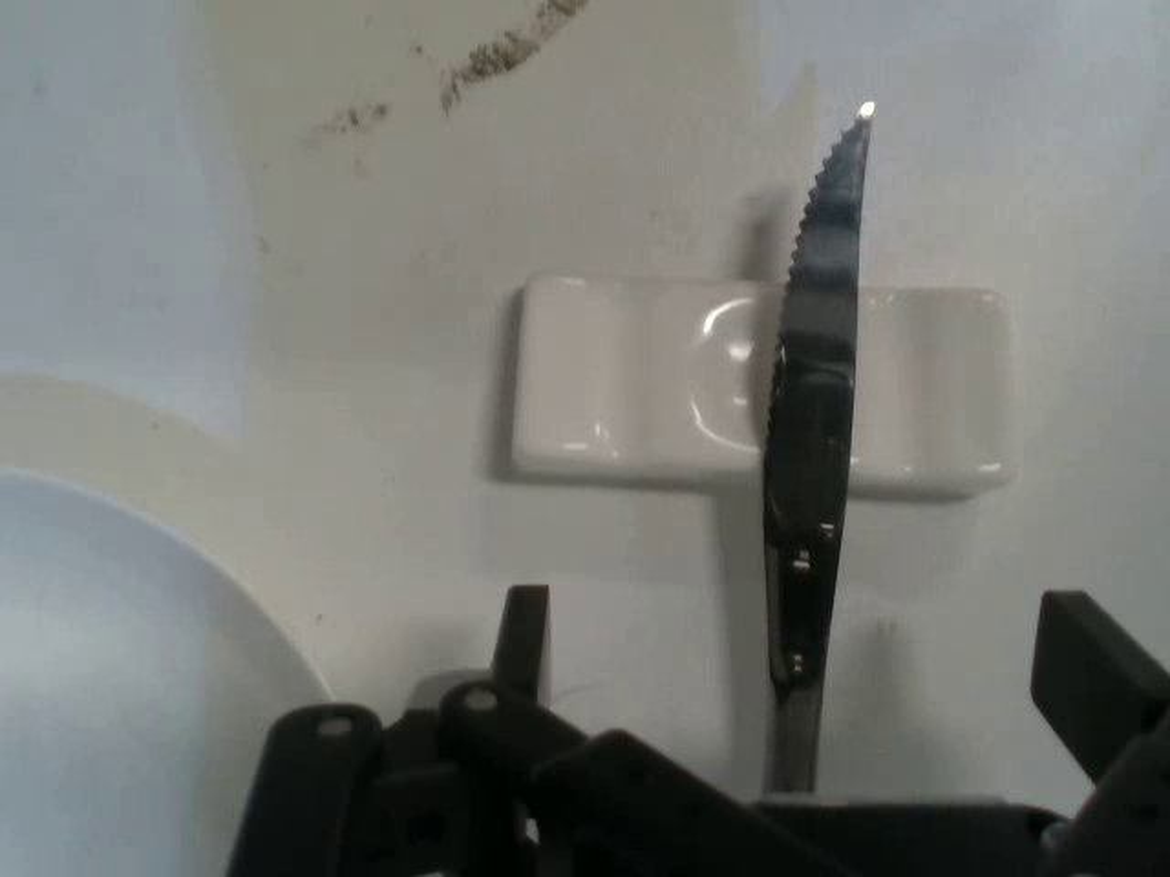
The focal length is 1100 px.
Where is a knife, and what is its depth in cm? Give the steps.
Position in the image: (810, 401)
Opposite edges: (766, 442), (848, 448)
Apparent size = sqrt((848 - 766)^2 + (448 - 442)^2) = 82 px
Actual size ≈ 1.8 cm
Depth = focal length * actual size / apparent size = 1100 * 1.8 / 82 = 24.1 cm
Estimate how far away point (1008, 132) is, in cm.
25.8
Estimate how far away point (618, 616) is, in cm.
24.5
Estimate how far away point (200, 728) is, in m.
0.234
